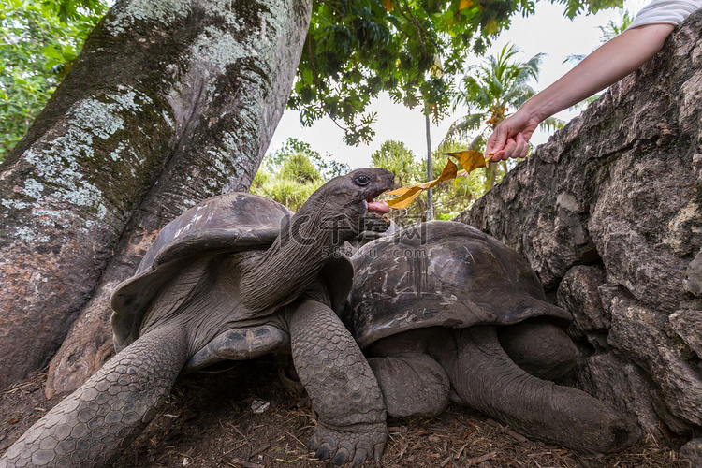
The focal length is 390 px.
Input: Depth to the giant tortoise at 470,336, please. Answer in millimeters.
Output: 1054 millimeters.
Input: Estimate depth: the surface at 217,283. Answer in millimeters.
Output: 1178 millimeters.
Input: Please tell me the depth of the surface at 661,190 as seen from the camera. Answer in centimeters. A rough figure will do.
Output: 85 centimeters.
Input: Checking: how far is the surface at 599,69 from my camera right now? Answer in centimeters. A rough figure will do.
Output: 92 centimeters.
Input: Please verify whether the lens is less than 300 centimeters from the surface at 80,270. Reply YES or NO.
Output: YES.
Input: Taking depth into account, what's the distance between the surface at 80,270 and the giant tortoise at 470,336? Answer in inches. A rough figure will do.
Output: 48 inches.
